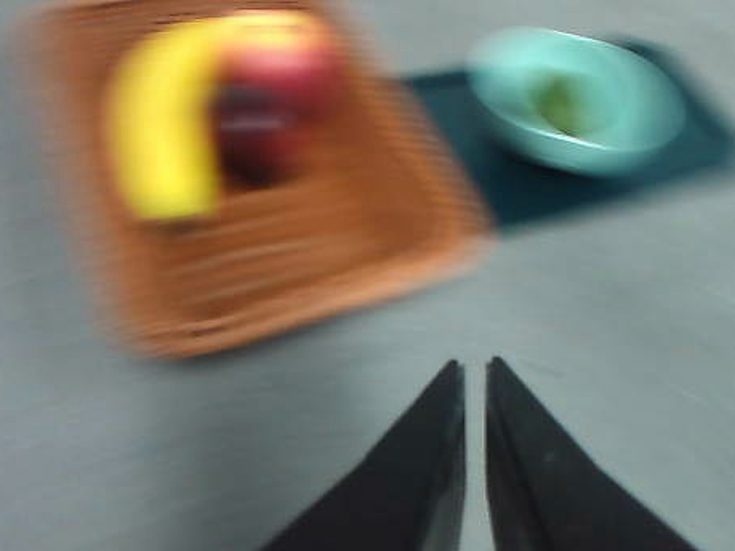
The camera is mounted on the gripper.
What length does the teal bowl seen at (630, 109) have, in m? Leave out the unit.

0.176

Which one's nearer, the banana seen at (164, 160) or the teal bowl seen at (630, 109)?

banana

